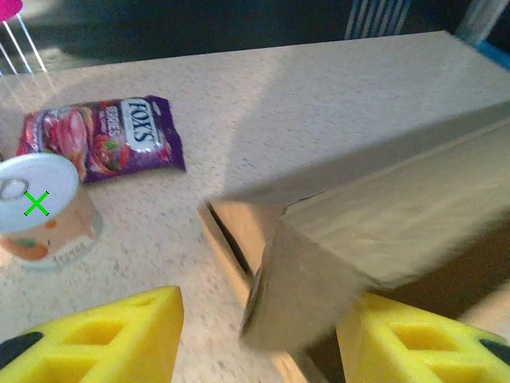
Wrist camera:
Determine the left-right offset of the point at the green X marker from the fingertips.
Left by 16.3 centimeters

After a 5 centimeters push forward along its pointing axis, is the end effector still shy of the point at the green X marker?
Yes

